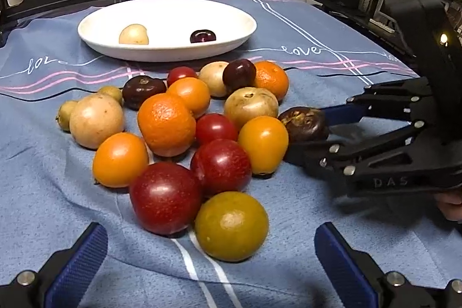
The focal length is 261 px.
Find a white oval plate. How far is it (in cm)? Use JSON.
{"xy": [167, 50], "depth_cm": 25.2}
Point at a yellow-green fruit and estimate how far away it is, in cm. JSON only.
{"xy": [231, 225], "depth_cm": 12.4}
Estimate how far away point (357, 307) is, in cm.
6.4
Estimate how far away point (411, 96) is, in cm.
15.6
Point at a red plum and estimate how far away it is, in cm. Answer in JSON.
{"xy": [165, 198], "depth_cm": 13.1}
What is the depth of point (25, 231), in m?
0.130
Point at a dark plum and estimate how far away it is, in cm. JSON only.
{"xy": [203, 36], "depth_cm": 29.3}
